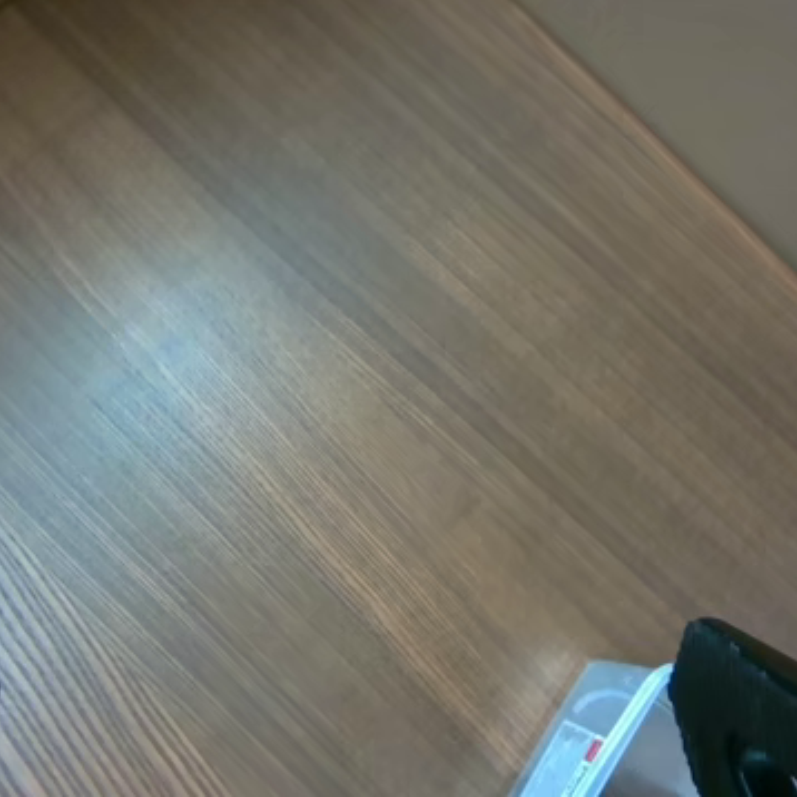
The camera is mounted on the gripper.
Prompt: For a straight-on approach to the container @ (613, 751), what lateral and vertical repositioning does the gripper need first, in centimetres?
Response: 13.0 cm right, 22.8 cm down

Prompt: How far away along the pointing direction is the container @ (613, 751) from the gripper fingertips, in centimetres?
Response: 16.1 cm

